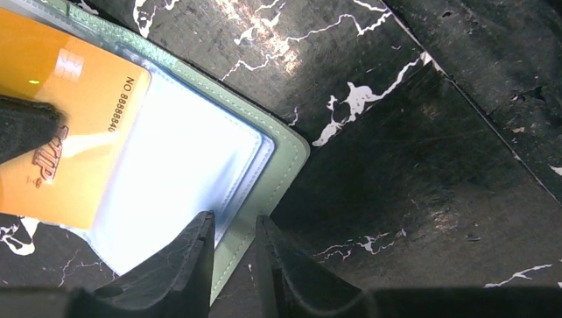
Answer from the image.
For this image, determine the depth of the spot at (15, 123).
Around 4.9in
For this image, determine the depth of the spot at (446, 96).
Around 4.8in
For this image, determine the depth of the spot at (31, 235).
Around 7.3in
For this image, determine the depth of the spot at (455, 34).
Around 4.7in
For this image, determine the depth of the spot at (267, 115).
Around 5.3in
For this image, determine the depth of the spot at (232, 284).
Around 6.5in
